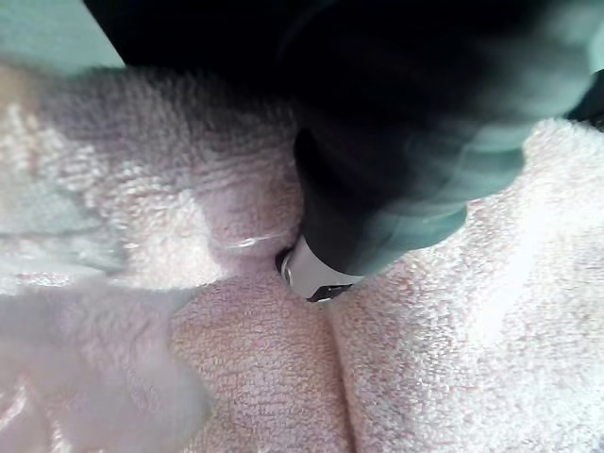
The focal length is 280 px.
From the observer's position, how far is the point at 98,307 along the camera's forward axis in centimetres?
16.4

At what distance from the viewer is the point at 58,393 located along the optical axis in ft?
0.556

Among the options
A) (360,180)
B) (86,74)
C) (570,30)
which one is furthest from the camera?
(86,74)

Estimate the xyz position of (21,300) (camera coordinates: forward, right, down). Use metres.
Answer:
(0.162, -0.166, 0.038)

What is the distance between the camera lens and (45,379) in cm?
16.9

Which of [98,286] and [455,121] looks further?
[98,286]

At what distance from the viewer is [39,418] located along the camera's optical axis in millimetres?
166

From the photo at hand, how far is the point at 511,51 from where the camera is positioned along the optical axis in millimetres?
41

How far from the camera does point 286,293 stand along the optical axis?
108 millimetres

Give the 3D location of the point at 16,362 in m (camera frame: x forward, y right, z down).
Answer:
(0.163, -0.170, 0.075)

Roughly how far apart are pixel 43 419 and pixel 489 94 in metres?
0.259

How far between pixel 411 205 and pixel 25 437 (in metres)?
0.248

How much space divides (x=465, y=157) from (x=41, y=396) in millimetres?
250

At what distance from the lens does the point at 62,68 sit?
117mm

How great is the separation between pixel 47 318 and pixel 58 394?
47 millimetres

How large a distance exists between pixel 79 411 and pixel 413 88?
0.235m

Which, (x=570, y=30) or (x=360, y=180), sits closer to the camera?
(x=570, y=30)

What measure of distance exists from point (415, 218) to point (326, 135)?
3.4 centimetres

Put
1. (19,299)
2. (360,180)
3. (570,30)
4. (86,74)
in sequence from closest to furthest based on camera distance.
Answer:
(570,30) → (360,180) → (86,74) → (19,299)

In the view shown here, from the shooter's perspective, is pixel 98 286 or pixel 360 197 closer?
pixel 360 197

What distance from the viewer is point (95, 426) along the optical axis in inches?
6.50

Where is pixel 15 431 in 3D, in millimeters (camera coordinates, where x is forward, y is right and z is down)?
(155, -166, 112)

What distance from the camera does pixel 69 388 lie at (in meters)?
0.170
